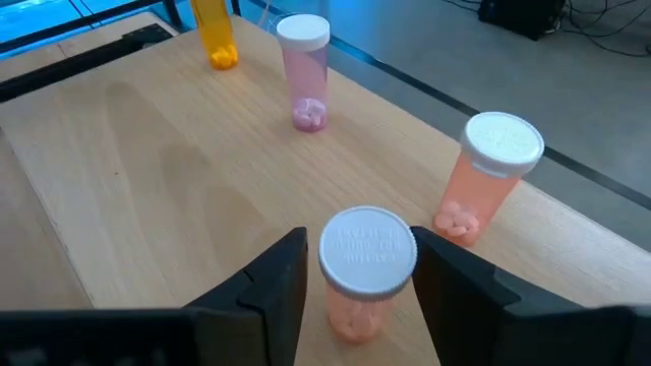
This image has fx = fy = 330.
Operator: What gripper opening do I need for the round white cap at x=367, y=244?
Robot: around 2.5 cm
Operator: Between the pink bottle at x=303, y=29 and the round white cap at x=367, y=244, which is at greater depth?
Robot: the pink bottle
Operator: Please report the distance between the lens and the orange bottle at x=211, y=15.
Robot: around 22.0 cm
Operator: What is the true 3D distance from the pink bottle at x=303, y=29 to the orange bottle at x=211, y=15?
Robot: around 9.8 cm
